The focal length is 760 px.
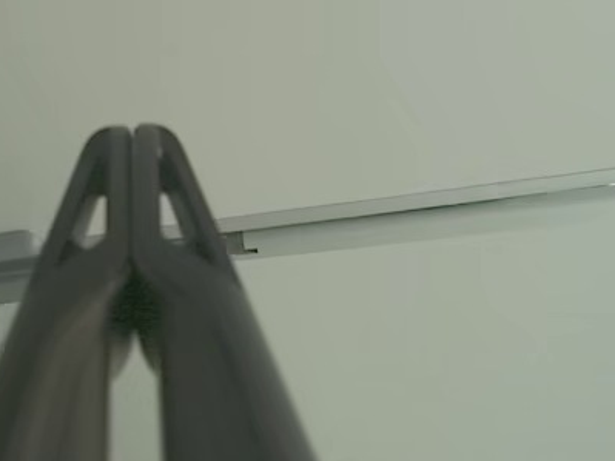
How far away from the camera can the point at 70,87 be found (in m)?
0.759

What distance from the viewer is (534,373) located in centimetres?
119.4

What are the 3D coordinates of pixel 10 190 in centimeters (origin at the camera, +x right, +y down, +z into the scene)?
(-34.6, -4.2, 85.4)

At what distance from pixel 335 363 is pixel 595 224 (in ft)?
1.288

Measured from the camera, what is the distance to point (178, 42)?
2.415ft

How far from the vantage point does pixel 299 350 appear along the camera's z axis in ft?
3.630

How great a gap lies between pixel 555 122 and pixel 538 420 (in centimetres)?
57.6

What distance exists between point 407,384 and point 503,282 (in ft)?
0.778

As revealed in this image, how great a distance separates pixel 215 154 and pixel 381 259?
10.70 inches

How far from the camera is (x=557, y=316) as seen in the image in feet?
3.628

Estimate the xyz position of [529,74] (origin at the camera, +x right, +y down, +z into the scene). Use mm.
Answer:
(227, -163, 819)

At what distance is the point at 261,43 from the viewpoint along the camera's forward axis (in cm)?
75.0

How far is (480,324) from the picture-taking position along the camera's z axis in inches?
43.48

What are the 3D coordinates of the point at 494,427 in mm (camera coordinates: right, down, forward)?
(275, 292, 1288)

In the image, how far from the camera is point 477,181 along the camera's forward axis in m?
0.921

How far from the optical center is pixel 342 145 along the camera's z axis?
86.1 cm

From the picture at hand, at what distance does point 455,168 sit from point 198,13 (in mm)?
355
